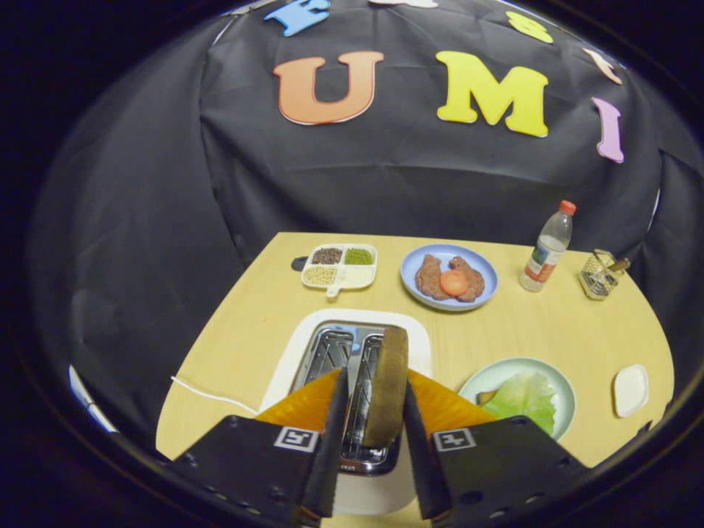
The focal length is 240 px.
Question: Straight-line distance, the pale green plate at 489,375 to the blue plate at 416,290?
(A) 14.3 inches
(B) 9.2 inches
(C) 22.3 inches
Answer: B

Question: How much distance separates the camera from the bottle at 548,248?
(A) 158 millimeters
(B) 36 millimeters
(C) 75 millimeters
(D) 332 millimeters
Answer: D

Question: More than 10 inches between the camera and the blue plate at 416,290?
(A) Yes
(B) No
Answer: A

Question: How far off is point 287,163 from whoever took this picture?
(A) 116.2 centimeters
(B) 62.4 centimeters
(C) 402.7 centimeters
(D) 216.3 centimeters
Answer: B

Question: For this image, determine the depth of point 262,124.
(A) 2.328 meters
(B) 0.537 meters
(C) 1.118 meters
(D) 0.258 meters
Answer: B

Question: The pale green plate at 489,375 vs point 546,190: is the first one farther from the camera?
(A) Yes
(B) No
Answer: B

